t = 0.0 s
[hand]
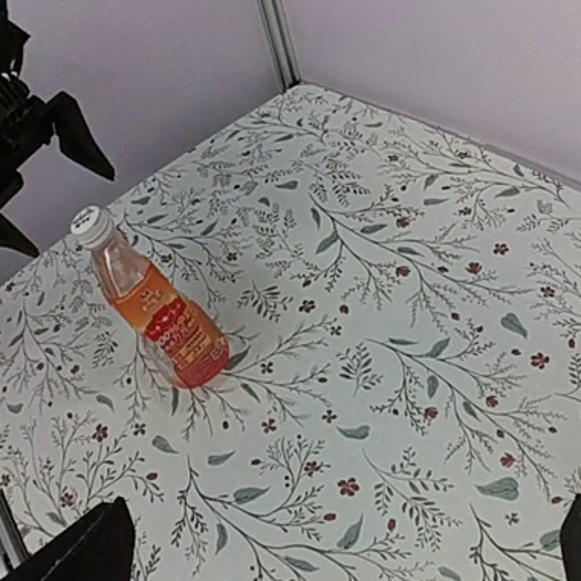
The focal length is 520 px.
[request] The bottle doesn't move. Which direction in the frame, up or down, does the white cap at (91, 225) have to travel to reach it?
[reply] down
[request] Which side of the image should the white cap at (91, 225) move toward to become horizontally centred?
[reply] right
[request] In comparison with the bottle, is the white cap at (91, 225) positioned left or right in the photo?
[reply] left
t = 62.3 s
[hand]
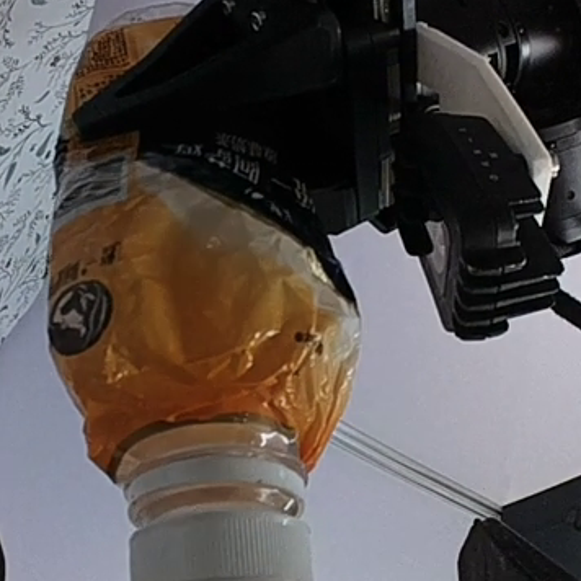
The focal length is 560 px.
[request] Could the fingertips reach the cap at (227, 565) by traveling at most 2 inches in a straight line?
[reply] yes
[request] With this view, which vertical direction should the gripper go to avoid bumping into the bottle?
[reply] down
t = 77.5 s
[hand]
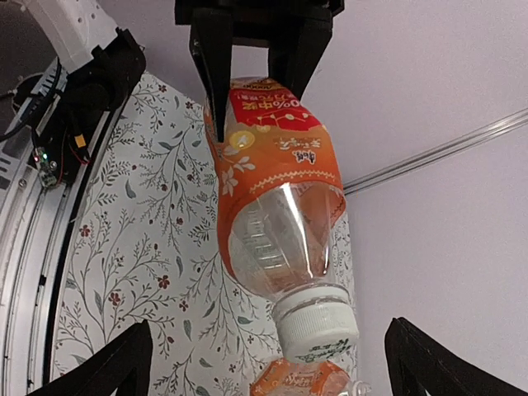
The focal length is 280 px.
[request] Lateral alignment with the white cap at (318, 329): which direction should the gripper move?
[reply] right
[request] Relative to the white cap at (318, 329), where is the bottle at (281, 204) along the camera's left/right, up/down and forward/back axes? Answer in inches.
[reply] 0.4 inches to the left, 1.6 inches up and 0.9 inches forward
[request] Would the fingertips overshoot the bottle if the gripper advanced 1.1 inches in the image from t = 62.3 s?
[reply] yes
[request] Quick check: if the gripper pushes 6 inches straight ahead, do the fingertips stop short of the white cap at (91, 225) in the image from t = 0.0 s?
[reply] yes
